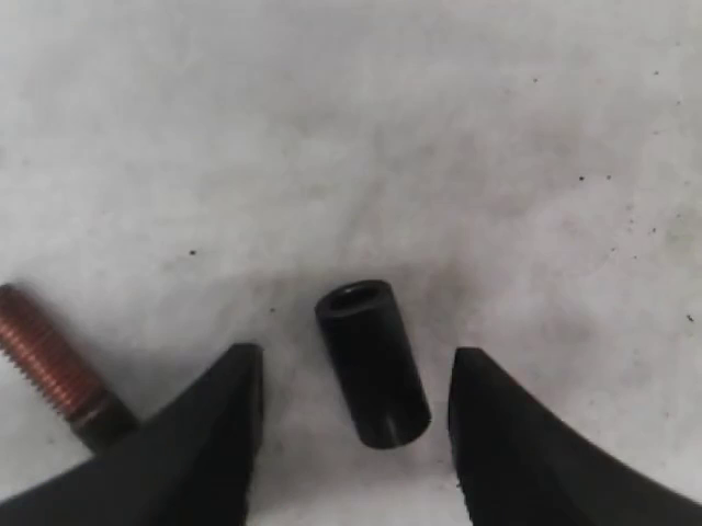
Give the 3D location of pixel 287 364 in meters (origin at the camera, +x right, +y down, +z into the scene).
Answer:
(-0.015, 0.029, 0.124)

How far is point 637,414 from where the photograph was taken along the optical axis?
15.6cm

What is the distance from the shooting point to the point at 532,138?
0.437ft

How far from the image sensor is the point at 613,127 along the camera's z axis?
140mm

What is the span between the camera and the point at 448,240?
131 millimetres

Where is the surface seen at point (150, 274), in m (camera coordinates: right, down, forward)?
(-0.042, 0.007, 0.112)

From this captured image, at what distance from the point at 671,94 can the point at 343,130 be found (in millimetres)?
90

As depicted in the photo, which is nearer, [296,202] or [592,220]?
[296,202]

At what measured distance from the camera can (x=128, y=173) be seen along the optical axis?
108 millimetres

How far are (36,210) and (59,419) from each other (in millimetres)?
43

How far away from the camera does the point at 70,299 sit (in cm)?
10.9

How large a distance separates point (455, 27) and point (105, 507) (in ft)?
0.368

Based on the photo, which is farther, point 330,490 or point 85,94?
point 330,490

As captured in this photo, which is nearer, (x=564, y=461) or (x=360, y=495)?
(x=564, y=461)

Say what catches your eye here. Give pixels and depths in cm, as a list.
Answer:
- loose bolt (49,356): 10.4 cm
- loose sleeve (373,363): 11.1 cm
- white tabletop (461,119): 12.7 cm

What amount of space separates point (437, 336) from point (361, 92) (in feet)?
0.201

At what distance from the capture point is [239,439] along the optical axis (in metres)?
0.099

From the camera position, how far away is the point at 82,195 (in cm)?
10.7
